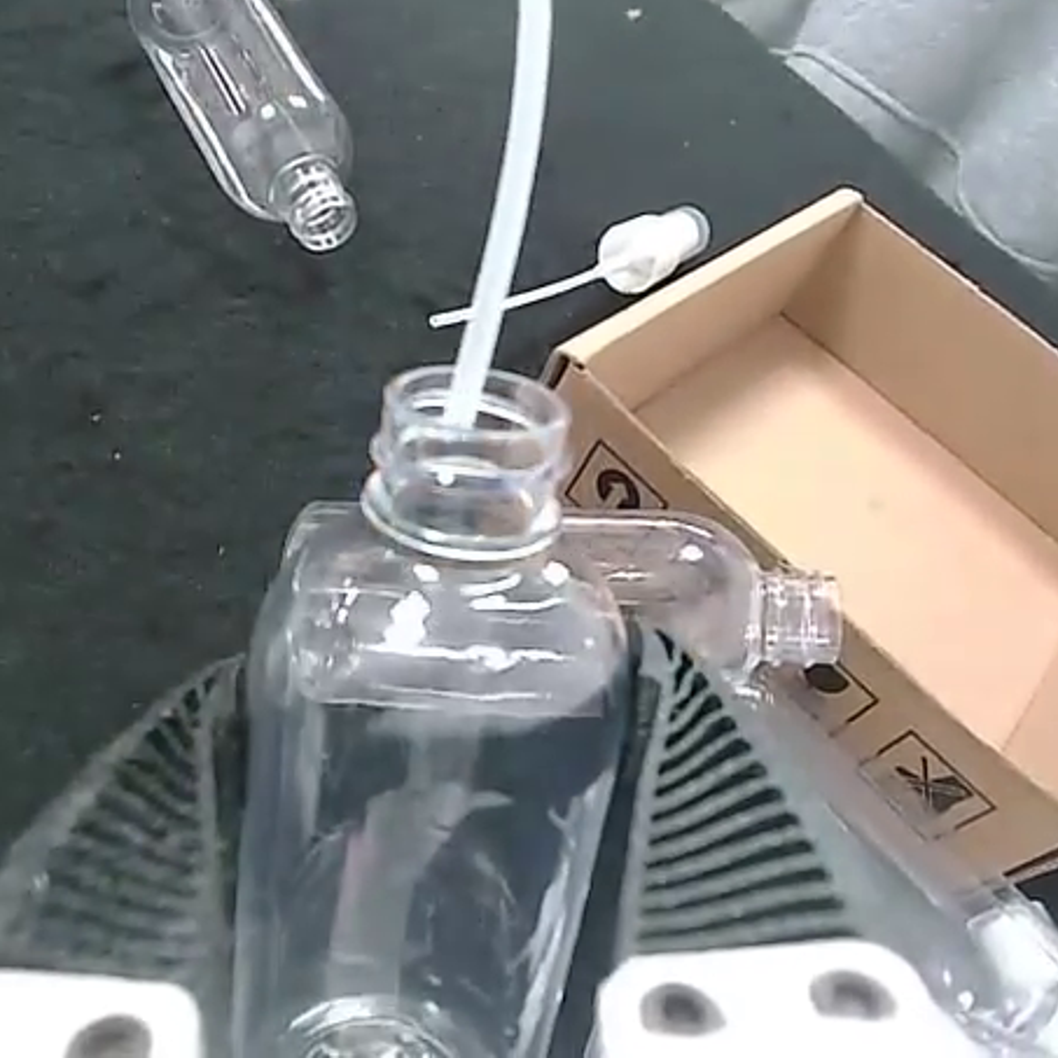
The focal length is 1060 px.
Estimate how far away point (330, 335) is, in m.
0.289
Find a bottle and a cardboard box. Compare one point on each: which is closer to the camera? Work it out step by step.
Bottle: at (269, 129), depth ≈ 29.7 cm
Cardboard box: at (823, 393), depth ≈ 34.1 cm
Depths: 29.7 < 34.1
Answer: bottle
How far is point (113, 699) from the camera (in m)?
0.215
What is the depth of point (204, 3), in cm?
31.1
